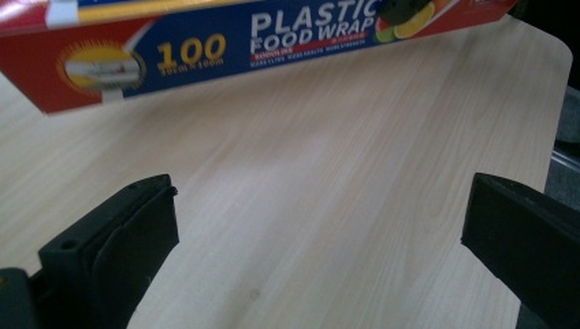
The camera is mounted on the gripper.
Estimate the camera's range to the spot at (x=378, y=207).
8.3 inches.
5 inches — is the spot at (x=443, y=287) closer than that to the camera? True or false?
False.
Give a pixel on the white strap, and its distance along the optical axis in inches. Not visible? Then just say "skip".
skip
Locate the box with one point. Not visible? Then just say "skip".
(x=260, y=41)
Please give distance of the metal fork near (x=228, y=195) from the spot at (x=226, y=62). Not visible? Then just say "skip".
skip
